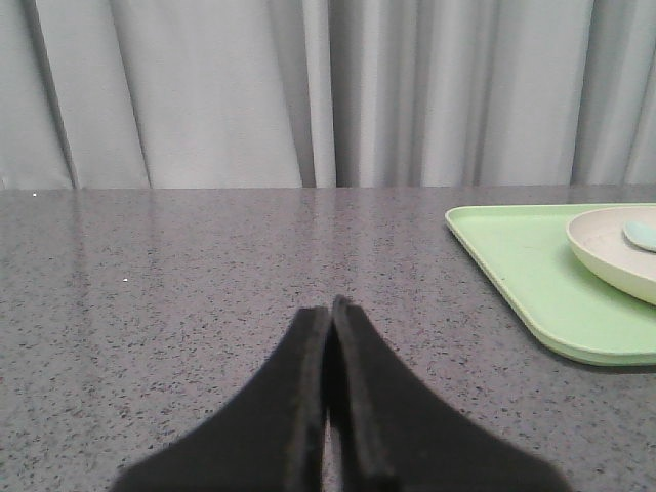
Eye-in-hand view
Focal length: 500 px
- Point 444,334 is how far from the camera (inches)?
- 12.2 in
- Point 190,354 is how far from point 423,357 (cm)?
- 13.5 cm
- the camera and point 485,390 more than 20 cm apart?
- yes
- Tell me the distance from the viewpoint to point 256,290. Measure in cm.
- 37.0 cm
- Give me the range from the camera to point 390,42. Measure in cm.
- 60.5 cm
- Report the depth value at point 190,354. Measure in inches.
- 11.5 in
